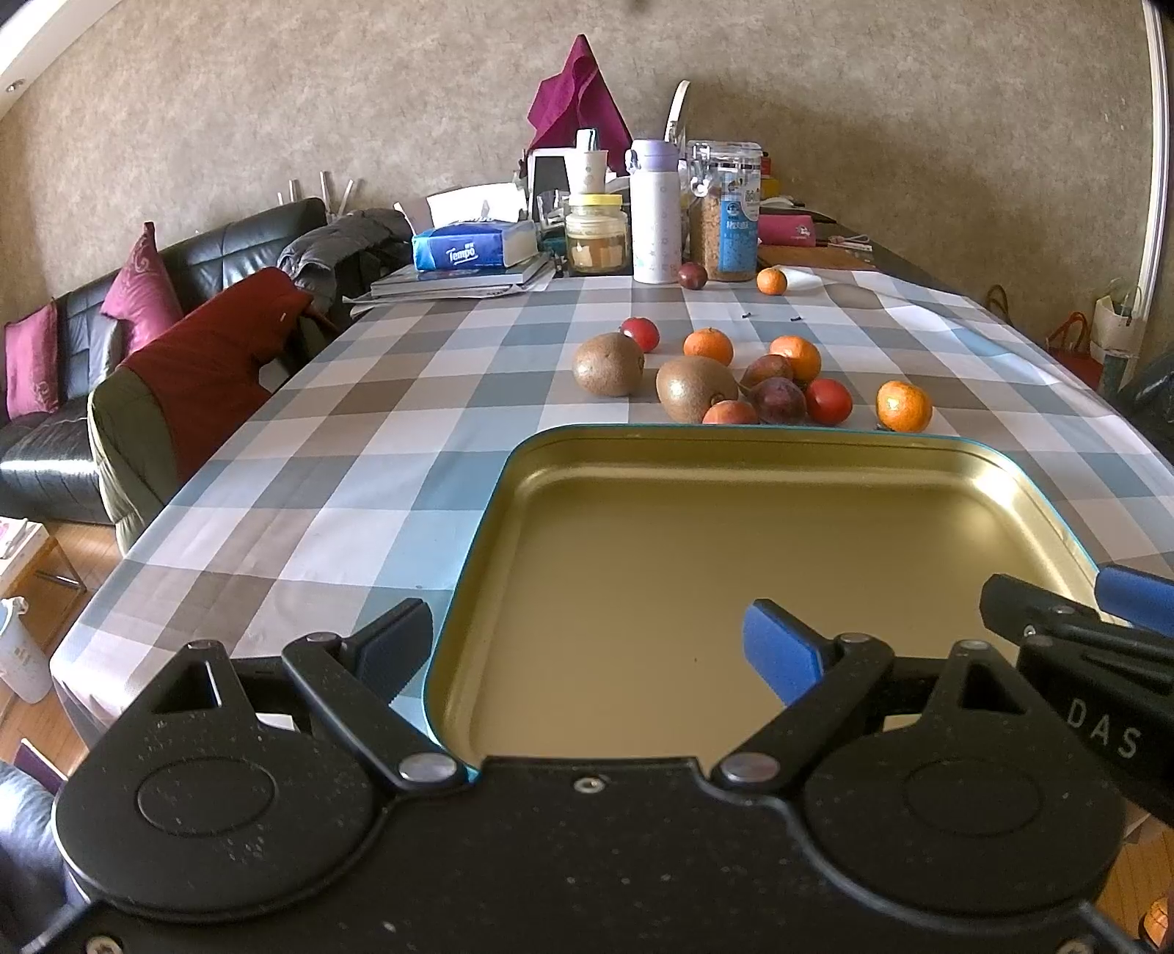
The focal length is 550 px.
The red tomato @ (829, 402) doesn't move. Which way, right or left, does the gold tray @ (621, 555) need to travel in the image to reach it?

Right

If the robot picked up the red tomato @ (829, 402), would it need to carry it left or right to reach the kiwi @ (609, 362)?

Left

Destination is the orange @ (706, 343). Moving the gold tray @ (621, 555) there: closer to the camera or farther from the camera?

Farther

